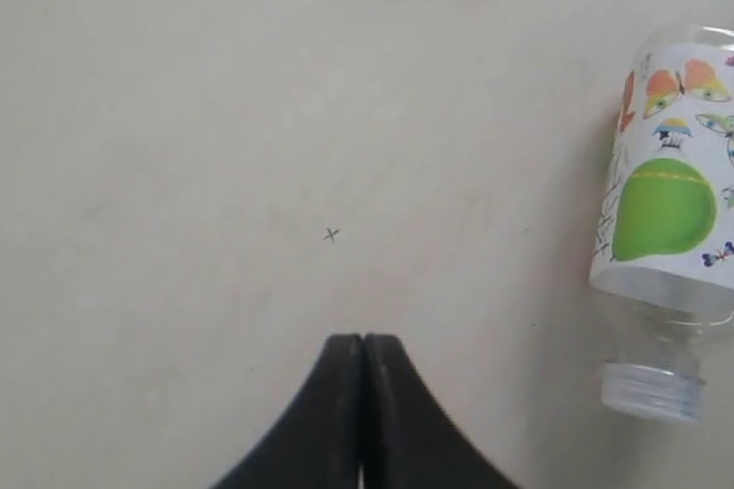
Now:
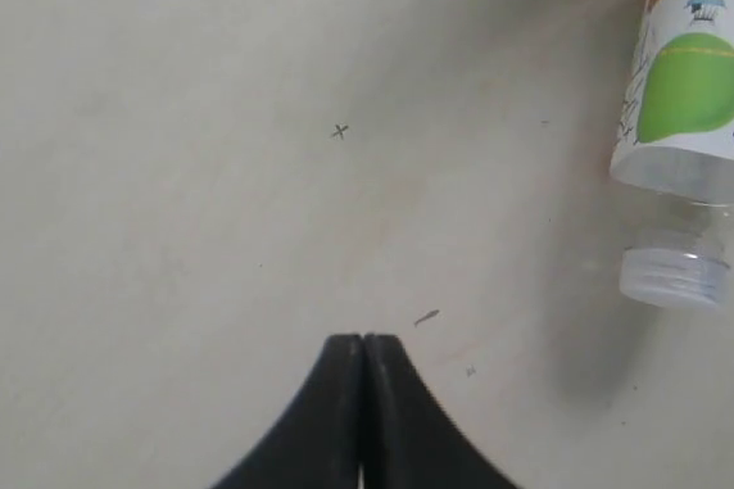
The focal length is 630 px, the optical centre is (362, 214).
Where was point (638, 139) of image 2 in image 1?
[614, 256]
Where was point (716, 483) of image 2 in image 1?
out of view
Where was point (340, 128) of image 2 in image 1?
[332, 232]
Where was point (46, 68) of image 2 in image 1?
[49, 170]
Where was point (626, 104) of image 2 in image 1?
[603, 218]
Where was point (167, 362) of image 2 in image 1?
[153, 468]
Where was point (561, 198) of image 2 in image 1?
[543, 305]
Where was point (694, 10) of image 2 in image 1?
[662, 137]
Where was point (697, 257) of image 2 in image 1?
[674, 374]
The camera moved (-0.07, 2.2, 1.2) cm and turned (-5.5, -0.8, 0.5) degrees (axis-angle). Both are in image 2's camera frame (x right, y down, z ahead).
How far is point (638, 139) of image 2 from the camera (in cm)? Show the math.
Same point in image 1: (614, 256)
Lens distortion: small
With the camera's turn undone = (614, 256) rotated by (5.5, 0.8, -0.5) degrees = (624, 193)
Parallax in y = 193 - 139 = 54 px
Pixels from centre = 193 - 214 = -21 px
Depth = (focal length * move down - pixels from centre * move ahead) / parallax = (630 * 2.2 - (-21) * 1.2) / 54 = (1386 - (-25.2)) / 54 = 1411.2 / 54 = 26.1 cm
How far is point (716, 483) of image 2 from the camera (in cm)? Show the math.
Same point in image 1: out of view, so can't triangulate
Depth by eye ≈ 27.8 cm
